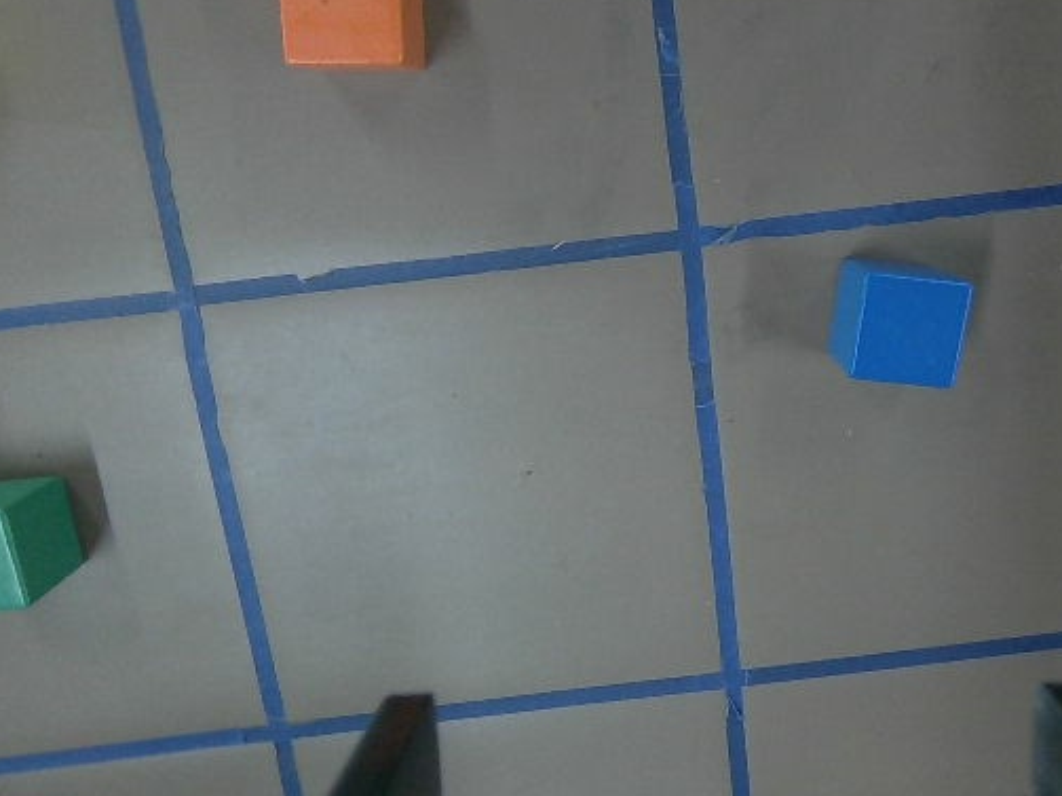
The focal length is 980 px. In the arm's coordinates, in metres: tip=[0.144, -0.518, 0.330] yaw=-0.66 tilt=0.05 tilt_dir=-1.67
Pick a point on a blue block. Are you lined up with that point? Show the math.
Blue block: at (898, 330)
Going straight down, the gripper lands at: (662, 366)
Gap right in the image: about 0.105 m
Gap up in the image: about 0.022 m
Image right, in the arm's axes = (cos(yaw), sin(yaw)) = (cos(-0.66), sin(-0.66)) = (0.790, -0.613)
Image up, in the arm's axes = (-sin(yaw), cos(yaw)) = (0.613, 0.790)
Move = gap right * image right + gap up * image up = 0.105 * (0.790, -0.613) + 0.022 * (0.613, 0.790) = (0.096, -0.047) m
Target = tip + move = (0.144, -0.518) + (0.096, -0.047) = (0.240, -0.565) m
Distance to move = sqrt(0.096^2 + (-0.047)^2) = 0.107 m
Lined up (within 0.02 m)? 0.107 >= 0.02, so no
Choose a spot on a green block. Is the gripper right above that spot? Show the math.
Green block: at (30, 552)
Going straight down, the gripper lands at: (662, 366)
Gap right in the image: about -0.302 m
Gap up in the image: about -0.075 m
Image right, in the arm's axes = (cos(yaw), sin(yaw)) = (cos(-0.66), sin(-0.66)) = (0.790, -0.613)
Image up, in the arm's axes = (-sin(yaw), cos(yaw)) = (0.613, 0.790)
Move = gap right * image right + gap up * image up = -0.302 * (0.790, -0.613) + (-0.075) * (0.613, 0.790) = (-0.285, 0.126) m
Target = tip + move = (0.144, -0.518) + (-0.285, 0.126) = (-0.141, -0.392) m
Distance to move = sqrt((-0.285)^2 + 0.126^2) = 0.312 m
Lined up (within 0.02 m)? 0.312 >= 0.02, so no
